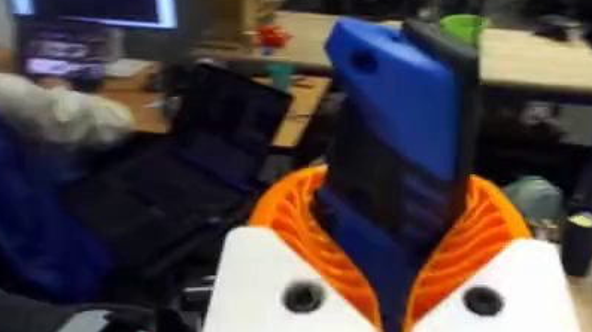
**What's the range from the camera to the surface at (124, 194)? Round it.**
115 centimeters.

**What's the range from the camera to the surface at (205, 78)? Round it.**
125 centimeters.

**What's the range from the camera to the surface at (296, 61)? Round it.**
232 centimeters.

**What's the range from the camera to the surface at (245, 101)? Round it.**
116 centimeters.

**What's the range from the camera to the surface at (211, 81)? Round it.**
124 centimeters.

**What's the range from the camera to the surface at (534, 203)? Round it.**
116 centimeters.

